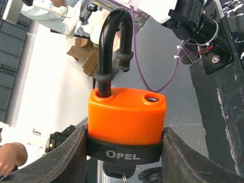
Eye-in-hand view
[INFO] range to the key located at <118, 171>: 0.145 meters.
[INFO] pixel <221, 108> or the orange padlock located at <126, 114> farther away: Pixel <221, 108>.
[INFO] pixel <211, 32> z distance from camera: 0.523 meters.
[INFO] pixel <137, 86> or pixel <222, 149> nearer camera: Pixel <222, 149>.
[INFO] pixel <3, 32> depth estimate: 2.463 meters.
[INFO] range the key located at <118, 171> to the orange padlock located at <126, 114>: 0.043 meters.
[INFO] measured distance pixel <66, 80> to pixel <3, 32>: 0.789 meters.
